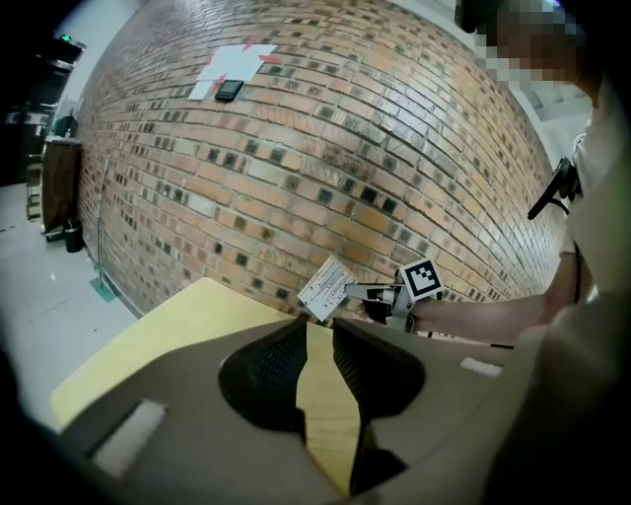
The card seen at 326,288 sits 35 cm from the camera.
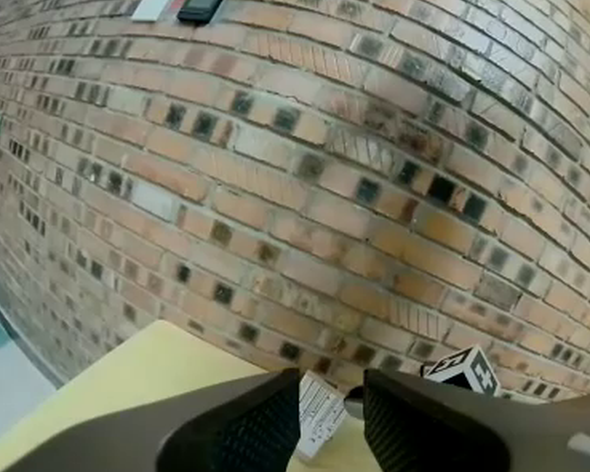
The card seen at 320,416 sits 32 cm from the camera.
